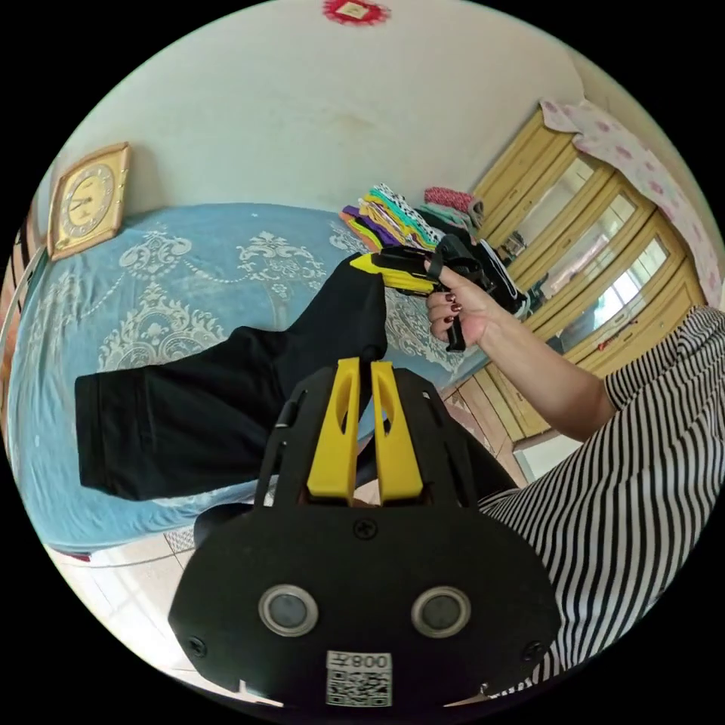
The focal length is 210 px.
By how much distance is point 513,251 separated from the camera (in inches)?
68.17

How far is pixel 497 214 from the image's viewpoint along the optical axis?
1.57m

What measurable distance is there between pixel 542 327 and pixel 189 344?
8.967 feet

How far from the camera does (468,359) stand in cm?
107.4

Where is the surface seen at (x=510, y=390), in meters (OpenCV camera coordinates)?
(1.747, 0.246, 2.182)

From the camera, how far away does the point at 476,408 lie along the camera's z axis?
88.14 inches

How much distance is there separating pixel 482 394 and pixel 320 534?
2.83 metres

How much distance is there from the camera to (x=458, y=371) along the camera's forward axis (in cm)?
102.5

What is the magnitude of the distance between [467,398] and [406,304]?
163.2 centimetres

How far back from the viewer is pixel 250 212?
89.7 cm

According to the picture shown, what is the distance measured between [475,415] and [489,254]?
1.65 metres

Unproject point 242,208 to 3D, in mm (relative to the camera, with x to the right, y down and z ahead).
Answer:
(-706, -933, 888)

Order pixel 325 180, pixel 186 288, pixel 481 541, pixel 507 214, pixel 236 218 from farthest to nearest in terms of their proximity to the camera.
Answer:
pixel 507 214 → pixel 325 180 → pixel 236 218 → pixel 186 288 → pixel 481 541

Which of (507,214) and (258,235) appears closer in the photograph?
(258,235)

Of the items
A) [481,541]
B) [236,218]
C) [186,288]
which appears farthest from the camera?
[236,218]

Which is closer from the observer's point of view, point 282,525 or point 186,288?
point 282,525

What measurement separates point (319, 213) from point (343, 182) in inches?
12.10

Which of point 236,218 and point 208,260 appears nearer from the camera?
point 208,260

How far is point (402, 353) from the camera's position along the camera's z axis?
846 mm

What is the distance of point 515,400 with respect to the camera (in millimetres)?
2181

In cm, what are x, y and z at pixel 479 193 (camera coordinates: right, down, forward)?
(123.6, -188.6, 159.8)

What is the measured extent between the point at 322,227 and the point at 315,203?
0.32 meters

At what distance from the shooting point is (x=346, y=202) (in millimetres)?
1324
